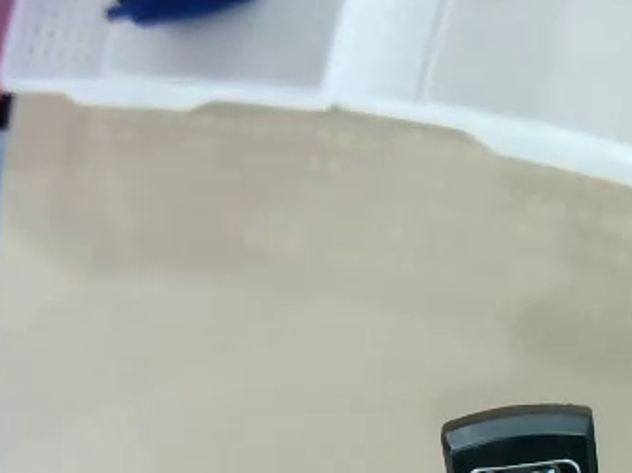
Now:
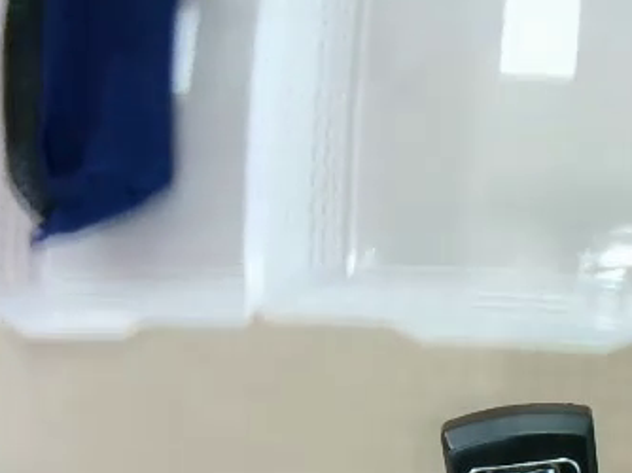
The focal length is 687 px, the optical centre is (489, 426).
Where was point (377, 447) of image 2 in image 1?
[411, 281]
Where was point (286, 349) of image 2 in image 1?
[339, 168]
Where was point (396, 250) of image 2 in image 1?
[472, 88]
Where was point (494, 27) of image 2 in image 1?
out of view
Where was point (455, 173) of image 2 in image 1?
[545, 27]
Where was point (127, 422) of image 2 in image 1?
[155, 224]
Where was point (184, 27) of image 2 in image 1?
out of view
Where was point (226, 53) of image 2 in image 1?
out of view
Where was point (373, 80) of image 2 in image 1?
out of view
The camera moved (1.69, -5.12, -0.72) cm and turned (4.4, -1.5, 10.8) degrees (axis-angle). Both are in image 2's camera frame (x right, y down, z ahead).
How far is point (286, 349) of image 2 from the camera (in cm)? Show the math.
Same point in image 1: (339, 168)
Lens distortion: too large to triangulate
Depth by eye ≈ 35.4 cm
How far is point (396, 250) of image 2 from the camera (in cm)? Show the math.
Same point in image 1: (472, 88)
Lens distortion: too large to triangulate
Depth by eye ≈ 32.9 cm
